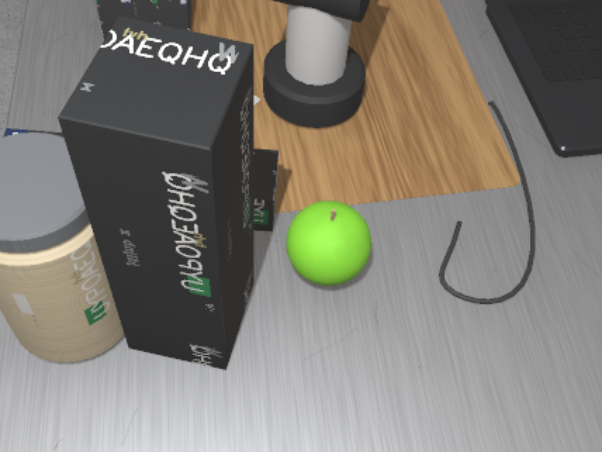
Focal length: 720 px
Q: Give the depth of the box at (169, 183) relative to the camera. Give it in millimetres. Number only.
A: 338
Q: Does the point at (121, 204) or the point at (366, 19) sit farther from the camera?
A: point at (366, 19)
Q: between the jar at (35, 245) and the point at (360, 13) which is further from camera
A: point at (360, 13)
Q: Estimate the real-world distance between the box at (169, 183) and the point at (121, 204). Give it in millimetres. Number only.
A: 36
Q: For the point at (529, 211) and the point at (521, 55), whose distance to the camera is larger?
A: point at (521, 55)
